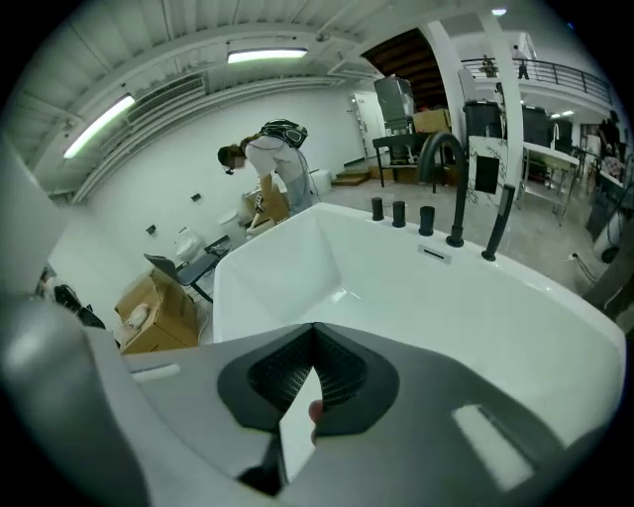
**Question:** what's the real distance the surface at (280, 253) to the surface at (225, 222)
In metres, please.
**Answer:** 1.900

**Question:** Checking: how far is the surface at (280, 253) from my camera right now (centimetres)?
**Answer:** 88.0

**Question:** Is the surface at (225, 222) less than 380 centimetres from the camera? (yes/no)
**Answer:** Yes

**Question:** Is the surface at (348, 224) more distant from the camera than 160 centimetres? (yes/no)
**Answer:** No

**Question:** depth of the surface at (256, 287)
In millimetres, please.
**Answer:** 810

